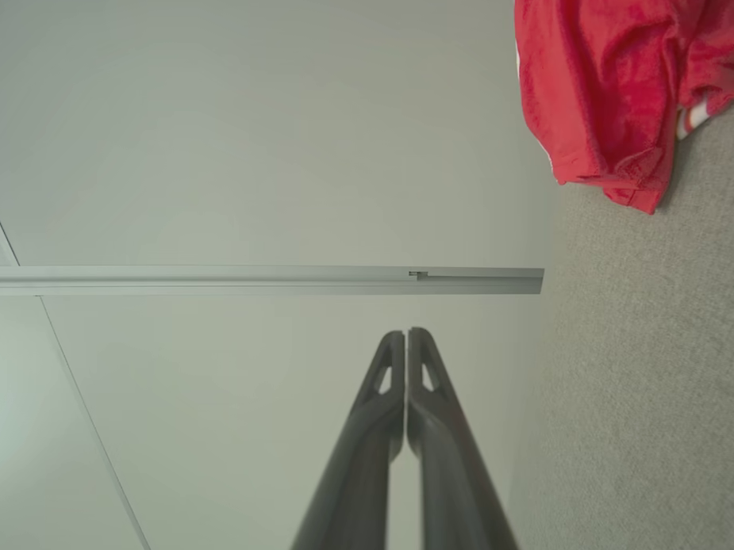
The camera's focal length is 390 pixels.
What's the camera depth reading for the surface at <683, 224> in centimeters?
I'd estimate 18.2 centimetres.

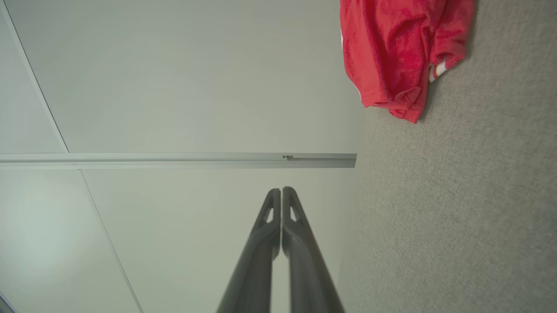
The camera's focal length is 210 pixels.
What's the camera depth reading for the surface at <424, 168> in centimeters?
I'd estimate 20.0 centimetres.

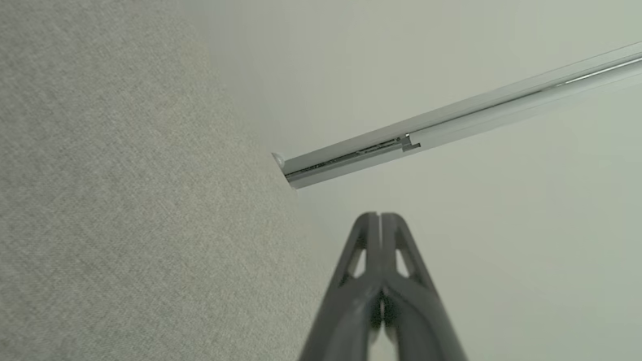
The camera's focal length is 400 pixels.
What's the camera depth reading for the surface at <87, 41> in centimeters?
I'd estimate 24.8 centimetres.

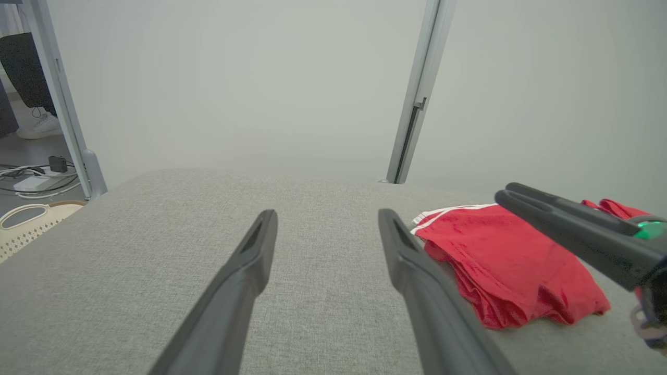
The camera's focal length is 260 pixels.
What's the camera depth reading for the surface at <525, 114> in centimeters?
I'd estimate 73.4 centimetres.

